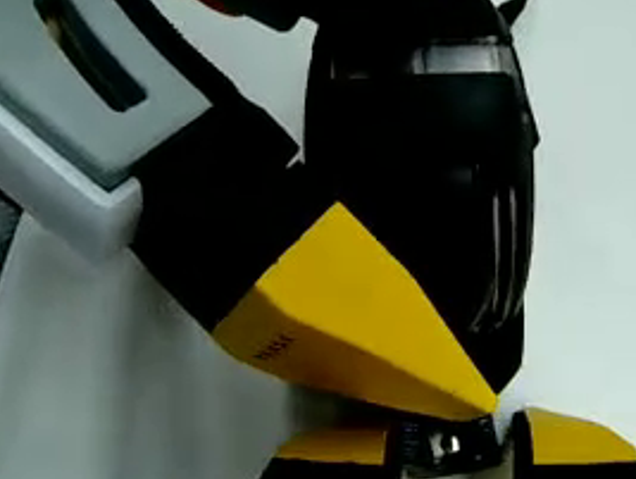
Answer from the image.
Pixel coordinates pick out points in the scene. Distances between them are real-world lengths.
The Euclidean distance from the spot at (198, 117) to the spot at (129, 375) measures twelve centimetres.
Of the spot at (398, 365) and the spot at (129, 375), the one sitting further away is the spot at (129, 375).
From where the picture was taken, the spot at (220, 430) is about fifteen centimetres away.
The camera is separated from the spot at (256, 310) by eight centimetres.
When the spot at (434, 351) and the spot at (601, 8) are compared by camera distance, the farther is the spot at (601, 8).
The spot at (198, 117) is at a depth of eight centimetres.
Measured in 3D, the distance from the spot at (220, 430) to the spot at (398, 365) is nine centimetres.
